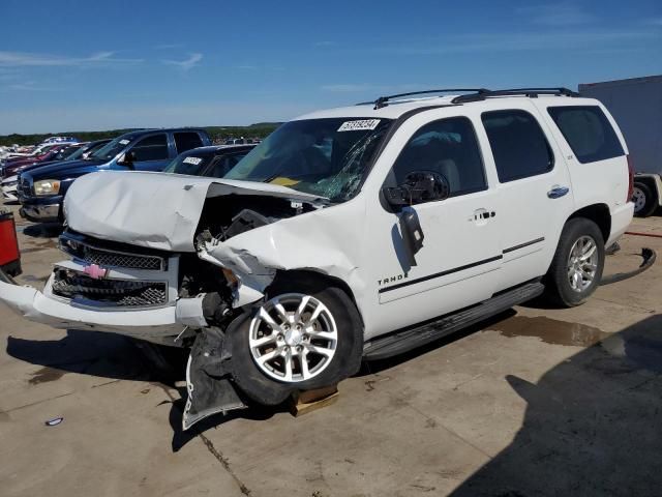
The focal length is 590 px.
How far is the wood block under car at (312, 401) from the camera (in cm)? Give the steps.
Edges: (291, 407), (338, 391)
Actual size ≈ 31.2 cm
Apparent size = √((338 - 291)² + (407 - 391)²) = 50 px
Distance from the camera = focal length · actual size / apparent size = 590 · 31.2 / 50 = 368.2 cm
